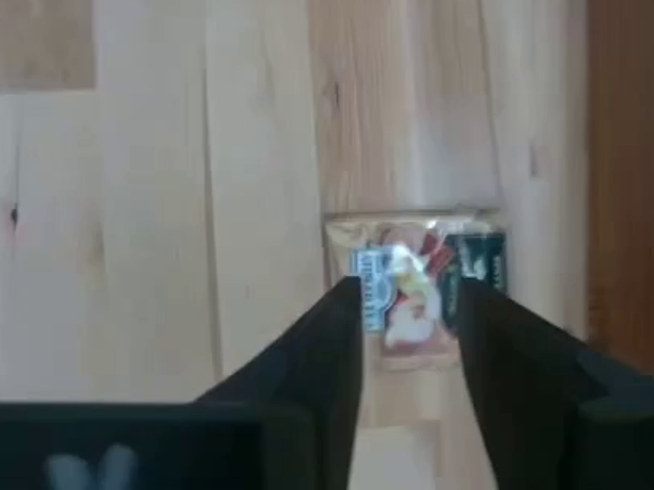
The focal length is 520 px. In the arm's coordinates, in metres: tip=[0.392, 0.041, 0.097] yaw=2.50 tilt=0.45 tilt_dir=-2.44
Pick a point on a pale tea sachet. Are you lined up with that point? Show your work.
Pale tea sachet: pixel (417, 260)
Going straight down, the gripper lands at: (357, 271)
Error right in the picture ≈ 0.024 m
Error up in the picture ≈ 0.005 m
Picture right, in the arm's axes = (cos(yaw), sin(yaw)) = (cos(2.50), sin(2.50)) = (-0.801, 0.598)
Picture up, in the arm's axes = (-sin(yaw), cos(yaw)) = (-0.598, -0.801)
Move = error right × picture right + error up × picture up = 0.024 × (-0.801, 0.598) + 0.005 × (-0.598, -0.801) = (-0.022, 0.010) m
New position = tip + move = (0.392, 0.041) + (-0.022, 0.010) = (0.370, 0.051) m
Length of the move = √((-0.022)² + 0.010²) = 0.024 m
Lined up (within 0.02 m)? 0.024 ≥ 0.02, so no
